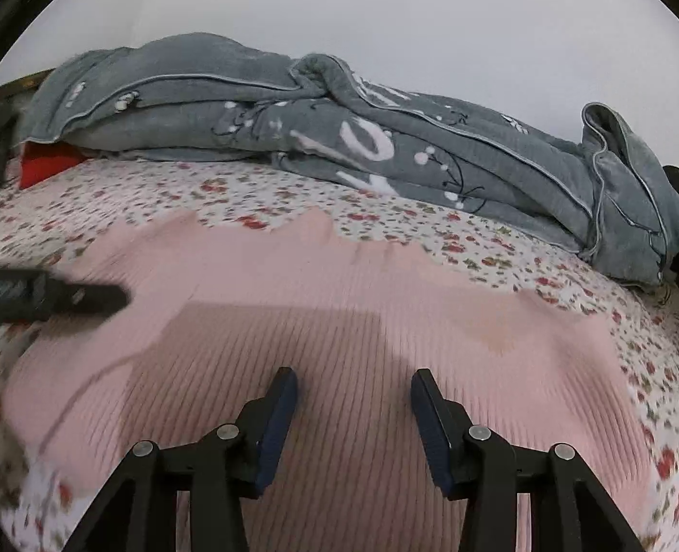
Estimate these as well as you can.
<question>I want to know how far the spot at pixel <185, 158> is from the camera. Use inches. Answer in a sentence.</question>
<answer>The range from the camera to the spot at pixel <185, 158> is 20.1in.</answer>
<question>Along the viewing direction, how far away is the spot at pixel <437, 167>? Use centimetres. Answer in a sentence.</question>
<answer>The z-distance from the camera to the spot at pixel <437, 167> is 44.1cm.</answer>
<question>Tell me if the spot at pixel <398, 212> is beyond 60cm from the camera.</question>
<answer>No</answer>
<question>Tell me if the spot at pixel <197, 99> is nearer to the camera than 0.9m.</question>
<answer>Yes</answer>
